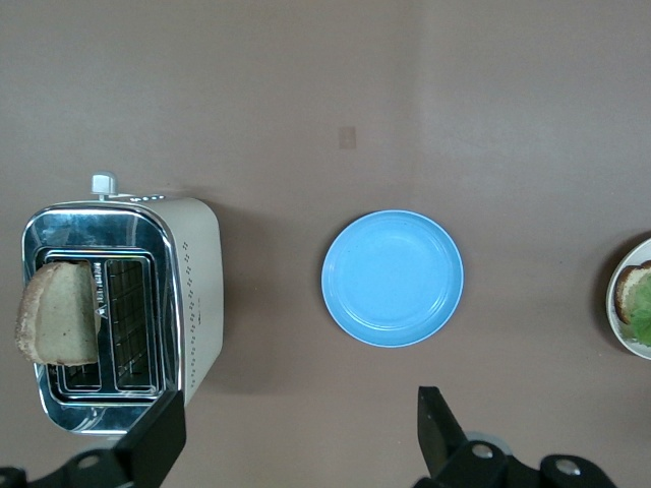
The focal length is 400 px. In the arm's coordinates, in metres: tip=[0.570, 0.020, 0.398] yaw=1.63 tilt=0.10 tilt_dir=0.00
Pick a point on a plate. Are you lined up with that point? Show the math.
Plate: pixel (392, 277)
Going straight down, the gripper lands at: (323, 239)
Error right in the image ≈ 0.098 m
Error up in the image ≈ -0.056 m
Image right, in the arm's axes = (cos(yaw), sin(yaw)) = (cos(1.63), sin(1.63)) = (-0.059, 0.998)
Image up, in the arm's axes = (-sin(yaw), cos(yaw)) = (-0.998, -0.059)
Move = error right · image right + error up · image up = 0.098 · (-0.059, 0.998) + (-0.056) · (-0.998, -0.059) = (0.050, 0.101) m
New position = tip + move = (0.570, 0.020) + (0.050, 0.101) = (0.620, 0.121) m
Length of the move = √(0.050² + 0.101²) = 0.113 m
Lined up (within 0.02 m)? 0.113 ≥ 0.02, so no
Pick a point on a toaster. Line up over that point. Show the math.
Toaster: pixel (150, 248)
Going straight down, the gripper lands at: (323, 239)
Error right in the image ≈ -0.163 m
Error up in the image ≈ 0.025 m (measured in the arm's xy plane; from this camera angle, the point appears below the landing spot)
Image right, in the arm's axes = (cos(yaw), sin(yaw)) = (cos(1.63), sin(1.63)) = (-0.059, 0.998)
Image up, in the arm's axes = (-sin(yaw), cos(yaw)) = (-0.998, -0.059)
Move = error right · image right + error up · image up = -0.163 · (-0.059, 0.998) + 0.025 · (-0.998, -0.059) = (-0.015, -0.164) m
New position = tip + move = (0.570, 0.020) + (-0.015, -0.164) = (0.555, -0.144) m
Length of the move = √((-0.015)² + (-0.164)²) = 0.165 m
Lined up before moving (within 0.02 m)? 0.165 ≥ 0.02, so no
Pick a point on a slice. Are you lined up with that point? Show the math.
Slice: pixel (57, 329)
Going straight down, the gripper lands at: (323, 239)
Error right in the image ≈ -0.246 m
Error up in the image ≈ -0.048 m
Image right, in the arm's axes = (cos(yaw), sin(yaw)) = (cos(1.63), sin(1.63)) = (-0.059, 0.998)
Image up, in the arm's axes = (-sin(yaw), cos(yaw)) = (-0.998, -0.059)
Move = error right · image right + error up · image up = -0.246 · (-0.059, 0.998) + (-0.048) · (-0.998, -0.059) = (0.062, -0.243) m
New position = tip + move = (0.570, 0.020) + (0.062, -0.243) = (0.632, -0.223) m
Length of the move = √(0.062² + (-0.243)²) = 0.251 m
Lined up (within 0.02 m)? 0.251 ≥ 0.02, so no
